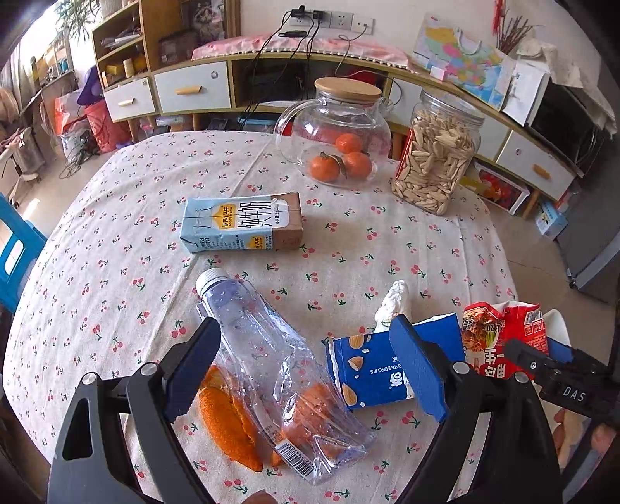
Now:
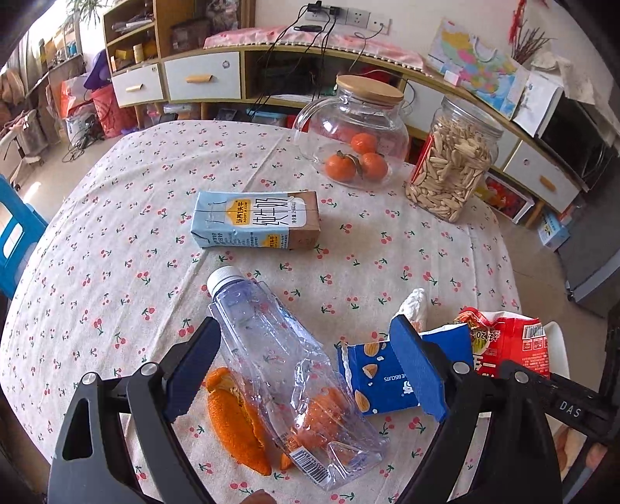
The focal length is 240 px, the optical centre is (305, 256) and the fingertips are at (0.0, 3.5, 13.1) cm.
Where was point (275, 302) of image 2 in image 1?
[260, 301]
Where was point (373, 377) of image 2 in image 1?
[359, 369]
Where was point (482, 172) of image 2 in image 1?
[466, 162]
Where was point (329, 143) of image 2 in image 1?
[315, 145]
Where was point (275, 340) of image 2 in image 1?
[262, 338]
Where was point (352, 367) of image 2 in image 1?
[338, 361]
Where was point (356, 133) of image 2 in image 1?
[339, 133]
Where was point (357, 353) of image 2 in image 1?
[342, 346]
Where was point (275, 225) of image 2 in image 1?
[259, 227]
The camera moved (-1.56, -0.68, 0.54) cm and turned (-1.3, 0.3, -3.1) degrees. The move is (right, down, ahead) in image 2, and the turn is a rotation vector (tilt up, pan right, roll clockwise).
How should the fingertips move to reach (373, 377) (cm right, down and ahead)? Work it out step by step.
In image 1: (359, 369)
Lens distortion: too large to triangulate
Depth by eye ~ 15.3 cm
Right of the camera ~ 4.9 cm
Down from the camera ~ 8.7 cm
Offset = (right, down, depth) - fingertips = (4.9, 8.7, 15.3) - (0.0, 3.5, 13.1) = (4.9, 5.2, 2.2) cm
Between the fingers? no
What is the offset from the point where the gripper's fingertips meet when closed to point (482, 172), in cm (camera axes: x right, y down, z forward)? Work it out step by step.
In image 1: (466, 162)
Lens distortion: too large to triangulate
Depth by eye ~ 21.6 cm
Right of the camera ~ 21.2 cm
Down from the camera ~ -10.1 cm
Offset = (right, down, depth) - fingertips = (21.2, -10.1, 21.6) - (0.0, 3.5, 13.1) = (21.2, -13.6, 8.5) cm
Between the fingers? no
